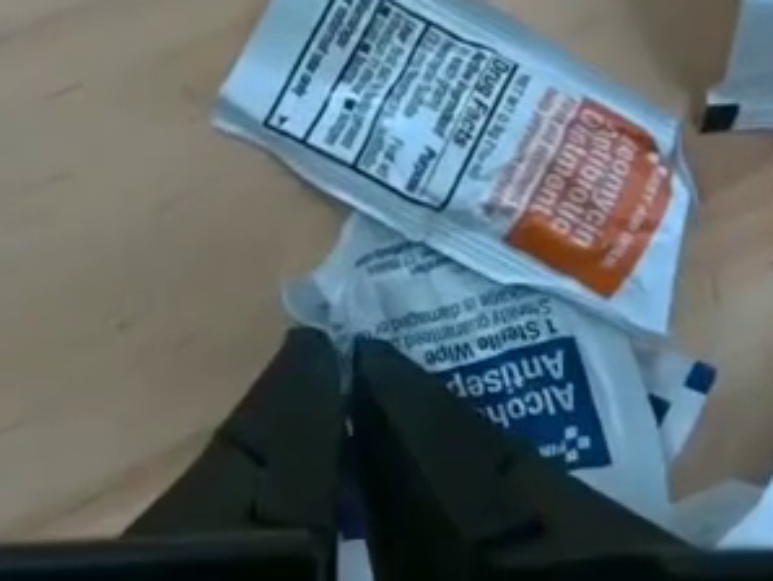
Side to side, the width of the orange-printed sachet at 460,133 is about 2.8 centimetres.
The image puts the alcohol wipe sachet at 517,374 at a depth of 10.5 centimetres.
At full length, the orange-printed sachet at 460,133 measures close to 5.9 centimetres.
